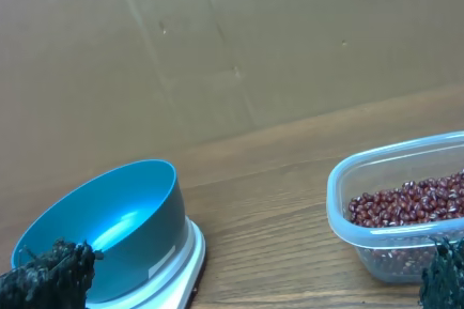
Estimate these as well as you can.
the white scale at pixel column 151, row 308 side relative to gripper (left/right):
Left
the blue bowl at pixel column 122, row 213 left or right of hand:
Left
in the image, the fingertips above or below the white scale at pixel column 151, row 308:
Above
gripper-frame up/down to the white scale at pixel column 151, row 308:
20.1 centimetres down
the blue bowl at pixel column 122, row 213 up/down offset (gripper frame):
18.8 centimetres down
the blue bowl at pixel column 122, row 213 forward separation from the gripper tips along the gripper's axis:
27.0 centimetres
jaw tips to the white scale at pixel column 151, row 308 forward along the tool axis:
14.7 centimetres
